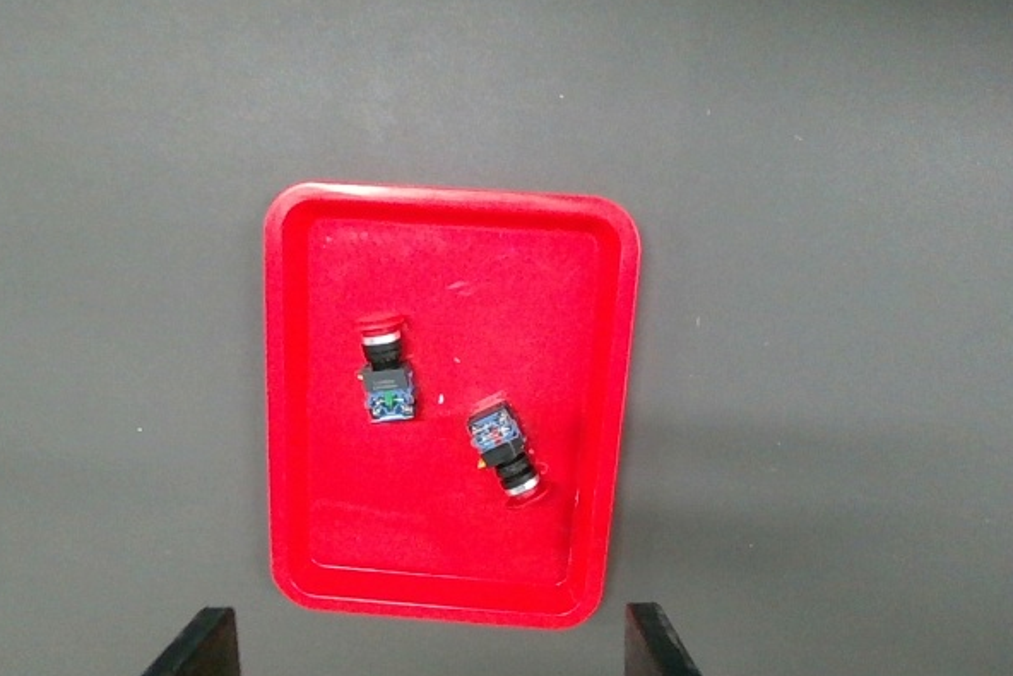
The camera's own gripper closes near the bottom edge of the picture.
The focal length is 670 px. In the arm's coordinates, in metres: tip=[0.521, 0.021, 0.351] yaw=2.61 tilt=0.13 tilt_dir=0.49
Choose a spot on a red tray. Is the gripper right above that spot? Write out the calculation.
Red tray: pixel (514, 286)
Going straight down, the gripper lands at: (494, 384)
Error right in the picture ≈ 0.015 m
Error up in the picture ≈ 0.075 m
Picture right, in the arm's axes = (cos(yaw), sin(yaw)) = (cos(2.61), sin(2.61)) = (-0.862, 0.507)
Picture up, in the arm's axes = (-sin(yaw), cos(yaw)) = (-0.507, -0.862)
Move = error right · picture right + error up · picture up = 0.015 · (-0.862, 0.507) + 0.075 · (-0.507, -0.862) = (-0.051, -0.057) m
New position = tip + move = (0.521, 0.021) + (-0.051, -0.057) = (0.470, -0.036) m
Length of the move = √((-0.051)² + (-0.057)²) = 0.076 m
Lined up (within 0.02 m)? 0.076 ≥ 0.02, so no
